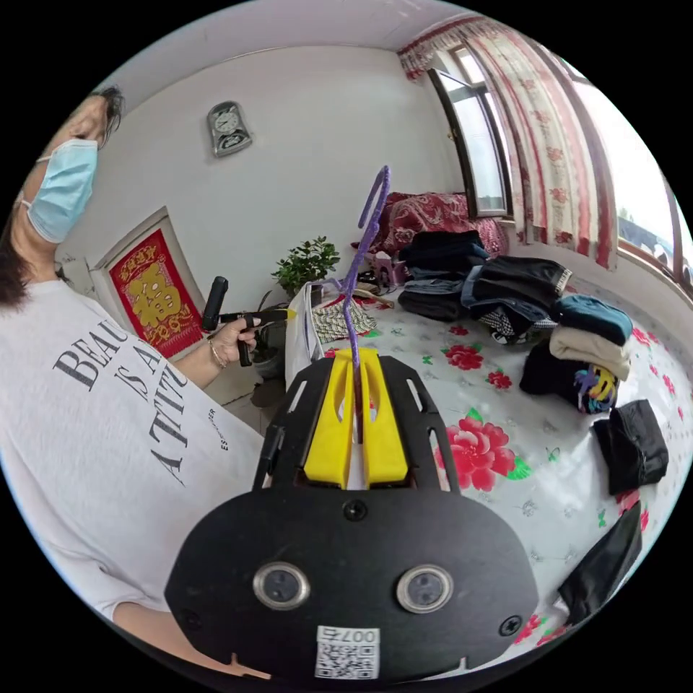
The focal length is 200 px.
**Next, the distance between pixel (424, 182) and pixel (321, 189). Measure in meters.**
Roughly 0.796m in a straight line.

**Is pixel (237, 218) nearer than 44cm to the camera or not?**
no

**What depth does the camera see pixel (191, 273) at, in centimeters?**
It's about 102.0cm away.

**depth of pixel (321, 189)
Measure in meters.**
The camera is 1.056m from pixel (321, 189).

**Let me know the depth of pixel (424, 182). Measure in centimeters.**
Its depth is about 115.6cm.

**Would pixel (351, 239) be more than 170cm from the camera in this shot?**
no

